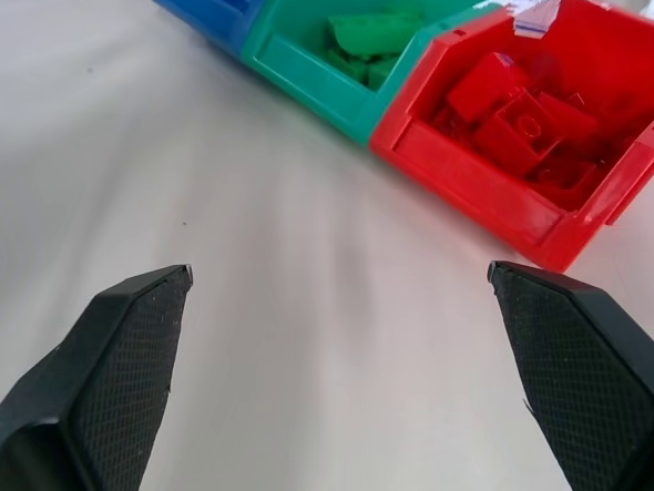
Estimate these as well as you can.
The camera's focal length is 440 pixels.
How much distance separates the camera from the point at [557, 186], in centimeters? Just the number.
22.7
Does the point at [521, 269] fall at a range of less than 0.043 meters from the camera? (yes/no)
no
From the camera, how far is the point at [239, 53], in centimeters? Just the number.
29.0
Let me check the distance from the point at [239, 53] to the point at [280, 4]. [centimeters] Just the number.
4.1
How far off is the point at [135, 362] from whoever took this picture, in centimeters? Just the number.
7.1
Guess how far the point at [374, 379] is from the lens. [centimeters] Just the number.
19.3
